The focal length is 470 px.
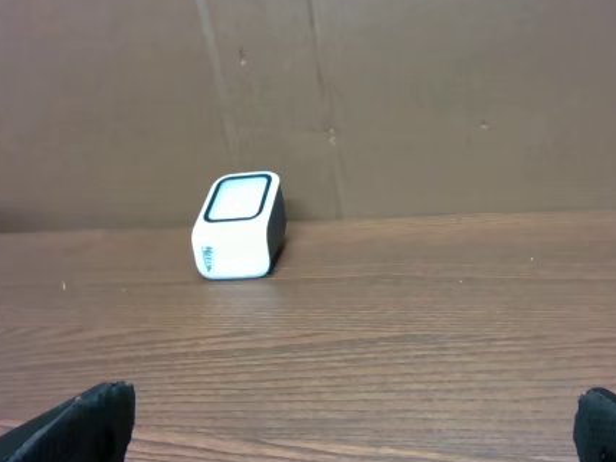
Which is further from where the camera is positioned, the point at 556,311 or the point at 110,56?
the point at 110,56

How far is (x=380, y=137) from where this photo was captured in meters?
0.606

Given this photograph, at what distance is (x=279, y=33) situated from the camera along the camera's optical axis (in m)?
0.587

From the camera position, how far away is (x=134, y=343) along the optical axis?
46.9cm

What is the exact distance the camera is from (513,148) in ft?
1.847

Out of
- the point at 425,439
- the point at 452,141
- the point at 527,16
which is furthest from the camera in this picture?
the point at 452,141

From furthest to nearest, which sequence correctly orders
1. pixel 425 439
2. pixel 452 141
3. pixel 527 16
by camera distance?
pixel 452 141 > pixel 527 16 > pixel 425 439

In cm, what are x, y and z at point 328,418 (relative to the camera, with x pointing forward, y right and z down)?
(33.7, 1.6, 13.6)

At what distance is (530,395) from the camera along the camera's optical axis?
0.318 m

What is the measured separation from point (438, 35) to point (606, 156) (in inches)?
9.91

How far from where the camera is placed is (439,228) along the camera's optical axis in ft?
1.931

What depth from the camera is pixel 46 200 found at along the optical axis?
81.7cm

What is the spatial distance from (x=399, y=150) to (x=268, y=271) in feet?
0.763

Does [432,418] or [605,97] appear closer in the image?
[432,418]

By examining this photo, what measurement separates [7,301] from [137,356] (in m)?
0.257

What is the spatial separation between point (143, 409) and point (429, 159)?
43.2 cm

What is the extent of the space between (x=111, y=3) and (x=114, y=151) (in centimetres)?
20.6

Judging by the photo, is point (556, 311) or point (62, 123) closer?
point (556, 311)

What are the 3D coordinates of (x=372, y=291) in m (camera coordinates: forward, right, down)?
(0.481, 0.067, 0.063)

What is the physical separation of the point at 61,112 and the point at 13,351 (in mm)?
388

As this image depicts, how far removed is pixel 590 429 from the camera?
8.4 cm

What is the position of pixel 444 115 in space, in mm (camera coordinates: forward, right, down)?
(571, 171, -144)

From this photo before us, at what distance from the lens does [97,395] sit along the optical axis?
0.289 feet
